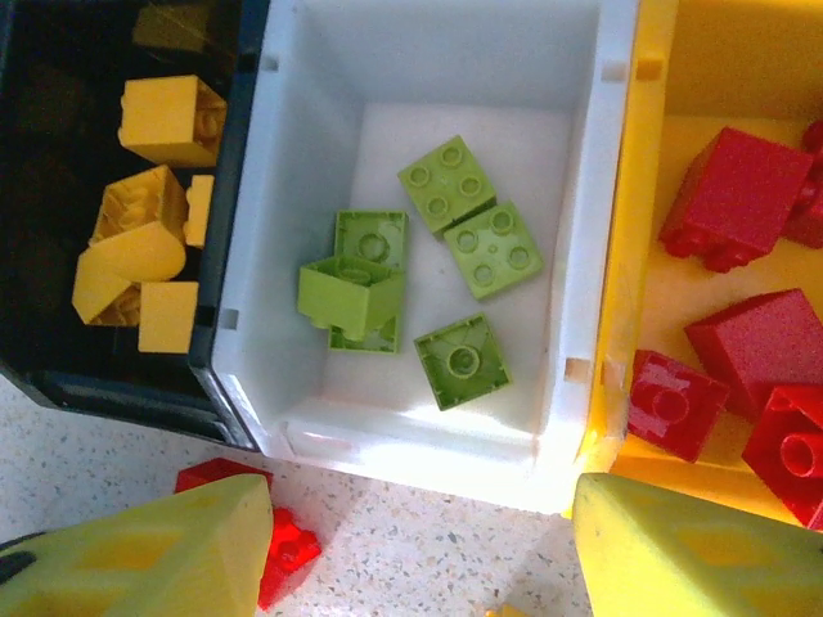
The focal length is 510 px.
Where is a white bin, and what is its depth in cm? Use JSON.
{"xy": [367, 82], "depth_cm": 22.4}
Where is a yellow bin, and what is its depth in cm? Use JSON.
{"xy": [718, 63], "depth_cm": 17.3}
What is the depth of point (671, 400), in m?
0.184
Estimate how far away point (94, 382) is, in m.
0.219
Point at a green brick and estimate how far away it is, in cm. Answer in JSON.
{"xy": [493, 247], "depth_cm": 20.7}
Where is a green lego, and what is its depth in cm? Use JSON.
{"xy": [464, 365], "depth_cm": 20.7}
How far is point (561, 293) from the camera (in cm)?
15.7
